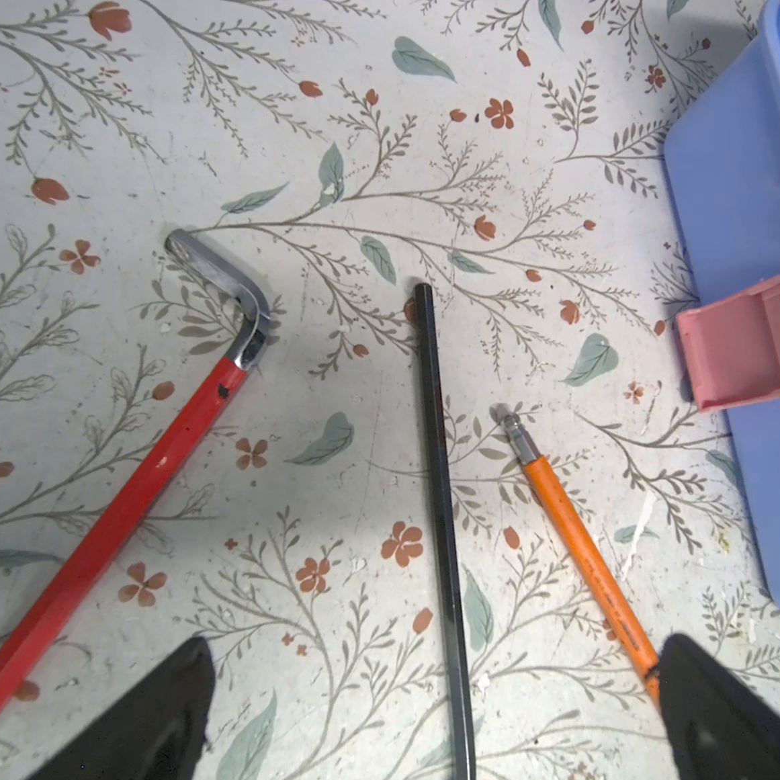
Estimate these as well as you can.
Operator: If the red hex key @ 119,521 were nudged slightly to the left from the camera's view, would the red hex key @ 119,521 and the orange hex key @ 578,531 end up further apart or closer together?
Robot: Further apart.
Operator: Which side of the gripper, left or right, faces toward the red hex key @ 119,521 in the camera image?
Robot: Left.
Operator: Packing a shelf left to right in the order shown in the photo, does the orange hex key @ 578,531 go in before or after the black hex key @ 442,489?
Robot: After.
